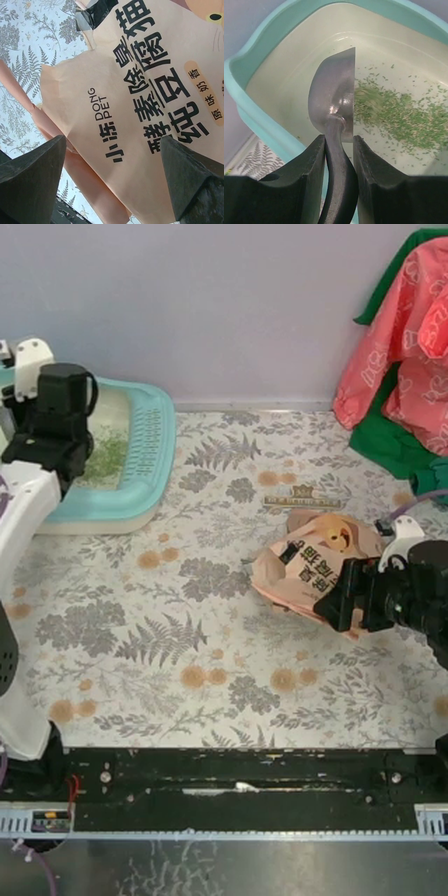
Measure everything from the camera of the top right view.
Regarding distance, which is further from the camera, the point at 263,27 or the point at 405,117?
the point at 405,117

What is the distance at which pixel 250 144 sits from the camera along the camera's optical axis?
0.44 m

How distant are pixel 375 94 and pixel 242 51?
0.26 m

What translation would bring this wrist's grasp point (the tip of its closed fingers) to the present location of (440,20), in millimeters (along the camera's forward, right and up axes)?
(144, 153, 157)

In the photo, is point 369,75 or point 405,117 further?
point 369,75

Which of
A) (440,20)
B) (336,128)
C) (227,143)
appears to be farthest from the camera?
(227,143)

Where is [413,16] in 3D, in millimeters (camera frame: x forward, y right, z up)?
(326, 129, 158)

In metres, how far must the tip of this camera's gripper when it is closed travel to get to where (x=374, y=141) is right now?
0.26

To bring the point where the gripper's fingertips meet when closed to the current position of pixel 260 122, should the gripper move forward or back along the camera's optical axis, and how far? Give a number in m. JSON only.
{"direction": "forward", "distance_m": 0.124}

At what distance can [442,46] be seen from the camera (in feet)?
1.13

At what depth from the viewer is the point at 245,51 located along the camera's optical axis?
0.32 metres

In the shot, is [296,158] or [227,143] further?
[227,143]

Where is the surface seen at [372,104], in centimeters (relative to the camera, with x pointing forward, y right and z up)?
(42.1, 7.7, 1.5)

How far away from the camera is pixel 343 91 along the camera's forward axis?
0.16 metres

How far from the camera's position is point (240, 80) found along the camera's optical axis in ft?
1.11

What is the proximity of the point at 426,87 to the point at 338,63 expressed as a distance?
1.018ft

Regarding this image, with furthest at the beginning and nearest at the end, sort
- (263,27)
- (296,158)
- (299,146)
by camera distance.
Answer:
(263,27)
(299,146)
(296,158)

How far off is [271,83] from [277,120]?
80mm

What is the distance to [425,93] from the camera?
410 millimetres

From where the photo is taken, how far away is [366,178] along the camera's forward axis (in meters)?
0.07

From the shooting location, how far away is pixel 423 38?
36.2 cm

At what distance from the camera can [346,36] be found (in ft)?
1.52

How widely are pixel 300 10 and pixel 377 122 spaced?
0.847 ft

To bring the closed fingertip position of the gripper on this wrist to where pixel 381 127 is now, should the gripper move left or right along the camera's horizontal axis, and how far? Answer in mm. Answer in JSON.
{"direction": "right", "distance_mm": 88}

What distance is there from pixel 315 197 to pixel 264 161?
0.36m

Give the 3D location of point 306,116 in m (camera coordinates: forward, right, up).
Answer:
(0.435, -0.063, -0.011)

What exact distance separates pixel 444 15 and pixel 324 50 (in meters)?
0.25
